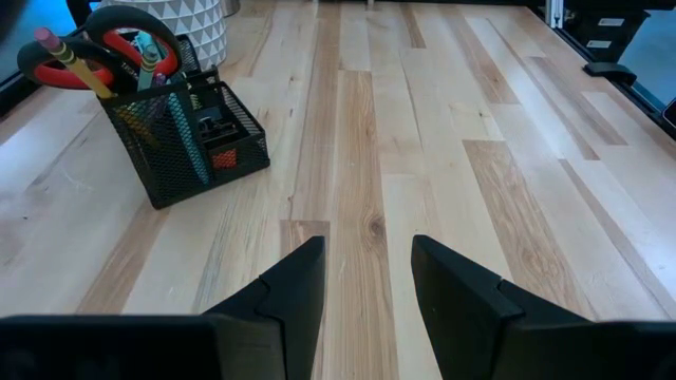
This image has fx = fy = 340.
What direction, left or right, puts the gripper in line with the yellow pencil seen at (78, 72)? Format: JSON -> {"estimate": "left"}
In the wrist camera's image, what's the vertical gap between the yellow pencil seen at (78, 72) and the gripper's pointing direction in m? Roughly is fine. Format: JSON Count up as positive. -> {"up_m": 0.05}
